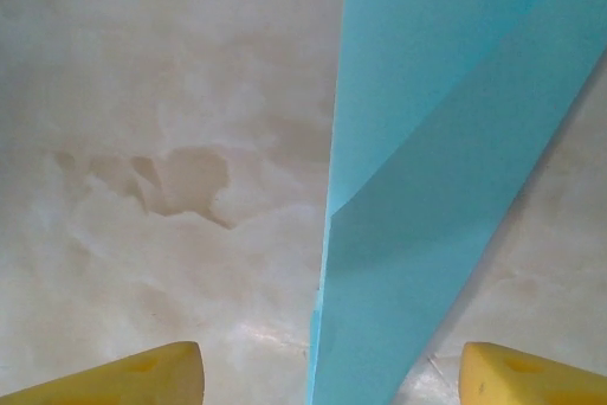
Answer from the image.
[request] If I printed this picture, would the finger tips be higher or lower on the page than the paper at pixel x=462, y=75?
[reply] lower
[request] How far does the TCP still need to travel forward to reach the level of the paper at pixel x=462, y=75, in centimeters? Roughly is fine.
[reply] 7 centimeters
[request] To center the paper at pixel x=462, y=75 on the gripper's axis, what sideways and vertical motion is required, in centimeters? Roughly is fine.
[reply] 4 centimeters right; 4 centimeters up
